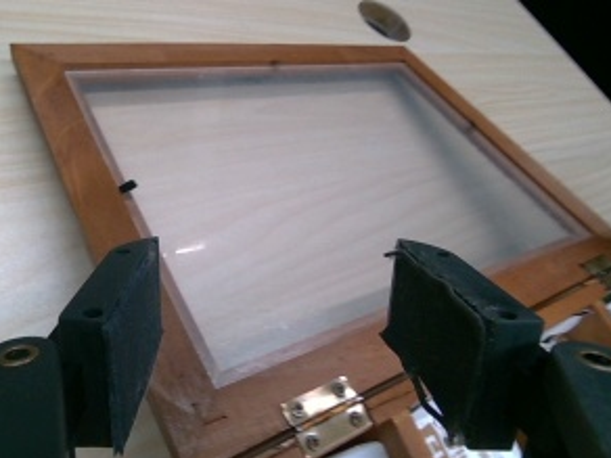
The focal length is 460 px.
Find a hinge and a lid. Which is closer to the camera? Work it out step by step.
Hinge: pixel (325, 413), depth ~ 12.9 cm
Lid: pixel (283, 155), depth ~ 24.7 cm
Compare the depths: 12.9 < 24.7
Closer to the camera: hinge
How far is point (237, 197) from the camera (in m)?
0.22
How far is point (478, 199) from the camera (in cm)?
29.1
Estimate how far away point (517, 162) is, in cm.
25.9
